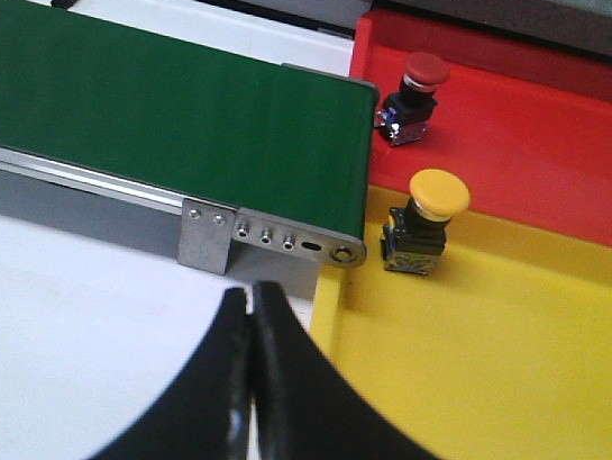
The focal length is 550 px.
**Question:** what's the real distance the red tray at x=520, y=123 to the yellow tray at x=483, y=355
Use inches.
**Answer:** 10.4

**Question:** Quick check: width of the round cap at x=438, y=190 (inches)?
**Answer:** 1.4

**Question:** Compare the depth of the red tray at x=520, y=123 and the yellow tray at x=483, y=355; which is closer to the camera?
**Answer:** yellow tray

